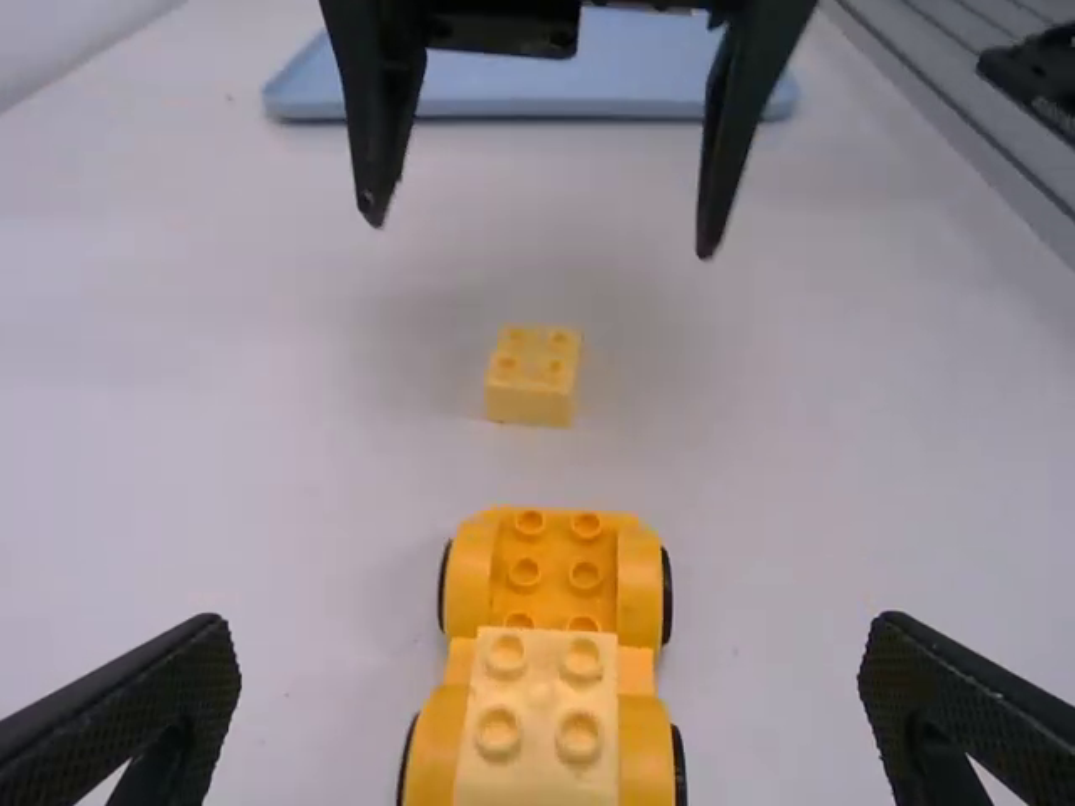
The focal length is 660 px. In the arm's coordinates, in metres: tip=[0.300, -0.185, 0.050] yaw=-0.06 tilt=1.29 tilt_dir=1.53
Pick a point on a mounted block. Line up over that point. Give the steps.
Mounted block: pixel (541, 714)
Going straight down, the gripper lands at: (573, 766)
Error right in the picture ≈ -0.007 m
Error up in the picture ≈ 0.011 m
Picture right, in the arm's axes = (cos(yaw), sin(yaw)) = (cos(-0.06), sin(-0.06)) = (0.998, -0.060)
Picture up, in the arm's axes = (-sin(yaw), cos(yaw)) = (0.060, 0.998)
Move = error right · picture right + error up · picture up = -0.007 · (0.998, -0.060) + 0.011 · (0.060, 0.998) = (-0.006, 0.011) m
Target = tip + move = (0.300, -0.185) + (-0.006, 0.011) = (0.294, -0.174) m
Distance to move = √((-0.006)² + 0.011²) = 0.013 m
Lined up to begin with (within 0.02 m)? 0.013 < 0.02, so yes
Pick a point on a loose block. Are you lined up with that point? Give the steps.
Loose block: pixel (533, 400)
Going straight down, the gripper lands at: (573, 766)
Error right in the picture ≈ -0.012 m
Error up in the picture ≈ 0.134 m
Picture right, in the arm's axes = (cos(yaw), sin(yaw)) = (cos(-0.06), sin(-0.06)) = (0.998, -0.060)
Picture up, in the arm's axes = (-sin(yaw), cos(yaw)) = (0.060, 0.998)
Move = error right · picture right + error up · picture up = -0.012 · (0.998, -0.060) + 0.134 · (0.060, 0.998) = (-0.004, 0.134) m
Target = tip + move = (0.300, -0.185) + (-0.004, 0.134) = (0.296, -0.051) m
Distance to move = √((-0.004)² + 0.134²) = 0.134 m
Lined up (within 0.02 m)? 0.134 ≥ 0.02, so no
